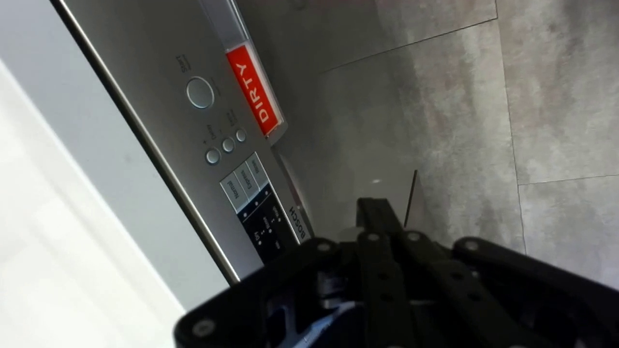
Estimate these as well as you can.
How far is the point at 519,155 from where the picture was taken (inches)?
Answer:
36.2 in
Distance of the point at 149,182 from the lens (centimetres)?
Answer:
21.2 cm
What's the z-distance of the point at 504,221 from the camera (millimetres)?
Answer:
1026 mm
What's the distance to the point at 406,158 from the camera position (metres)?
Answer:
1.007 m
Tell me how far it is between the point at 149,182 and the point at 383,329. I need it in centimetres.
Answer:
17.9 cm
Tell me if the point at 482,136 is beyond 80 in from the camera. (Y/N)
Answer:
N
